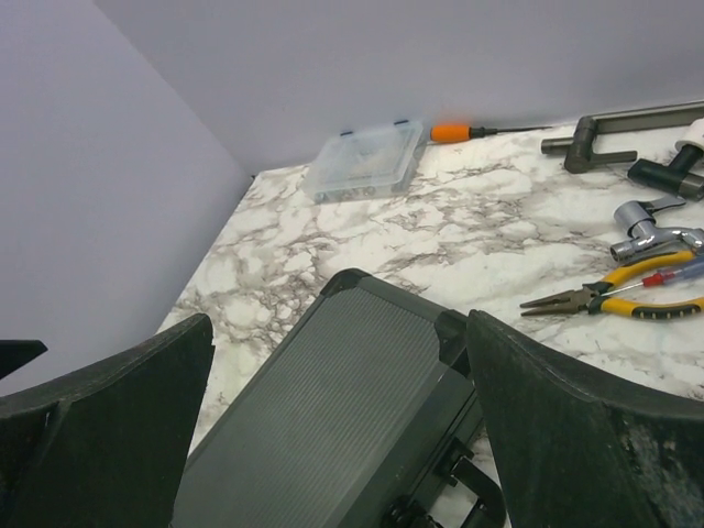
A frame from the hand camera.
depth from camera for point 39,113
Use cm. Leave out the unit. 68.0
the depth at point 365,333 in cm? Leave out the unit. 42.4
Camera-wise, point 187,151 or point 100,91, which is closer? point 100,91
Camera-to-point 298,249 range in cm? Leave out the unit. 73.6
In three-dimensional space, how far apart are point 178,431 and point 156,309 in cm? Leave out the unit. 79.3
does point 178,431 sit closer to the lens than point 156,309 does yep
